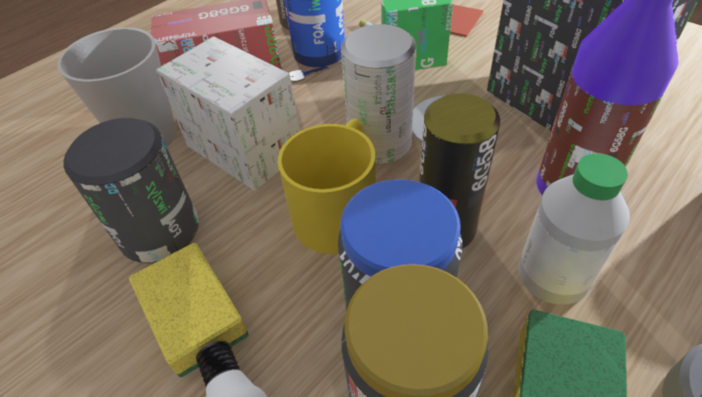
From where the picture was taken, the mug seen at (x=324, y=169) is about 46 centimetres away.
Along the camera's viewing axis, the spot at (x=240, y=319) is 37 centimetres out.
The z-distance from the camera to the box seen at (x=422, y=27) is 57 centimetres.
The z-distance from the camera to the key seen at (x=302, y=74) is 61 centimetres.
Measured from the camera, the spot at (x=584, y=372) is 32 centimetres away.
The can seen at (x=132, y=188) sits 37 centimetres from the camera.
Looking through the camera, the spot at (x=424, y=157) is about 37 centimetres away.
